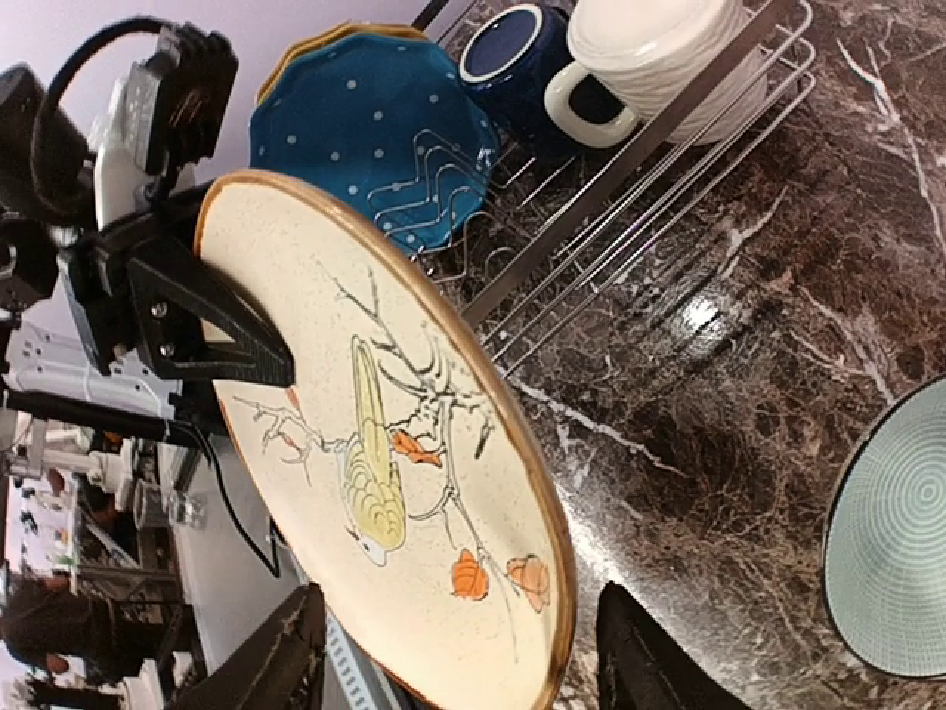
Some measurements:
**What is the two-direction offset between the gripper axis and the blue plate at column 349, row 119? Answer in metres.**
Left by 0.085 m, up by 0.098 m

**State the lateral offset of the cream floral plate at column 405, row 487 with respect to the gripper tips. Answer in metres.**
Left by 0.016 m

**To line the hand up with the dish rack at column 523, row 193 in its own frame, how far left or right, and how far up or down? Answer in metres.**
Right by 0.051 m, up by 0.036 m

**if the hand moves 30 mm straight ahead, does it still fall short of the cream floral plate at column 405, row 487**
Yes

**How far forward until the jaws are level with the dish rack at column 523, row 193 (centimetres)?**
35.4 cm

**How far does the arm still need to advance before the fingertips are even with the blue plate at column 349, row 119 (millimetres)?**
333 mm

